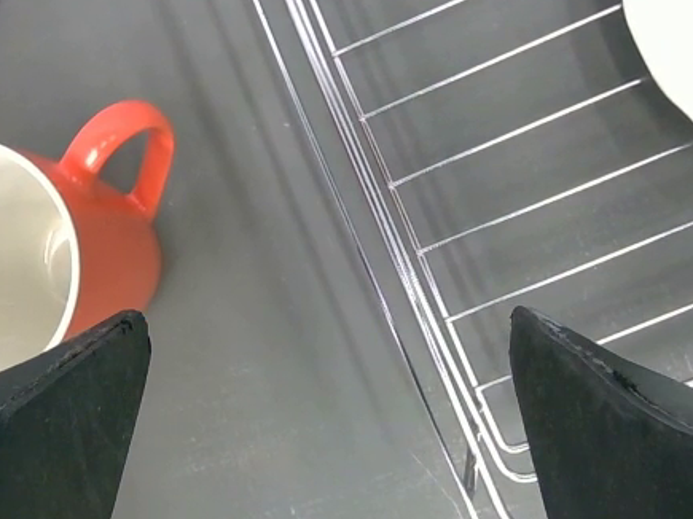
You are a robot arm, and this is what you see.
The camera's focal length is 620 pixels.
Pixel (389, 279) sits 28.0 cm from the camera.
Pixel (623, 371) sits 10.3 cm from the camera.
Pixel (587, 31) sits 27.2 cm from the camera.
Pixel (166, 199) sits 28.7 cm from the camera.
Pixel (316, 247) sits 28.2 cm from the camera.
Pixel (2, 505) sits 8.4 cm from the camera.
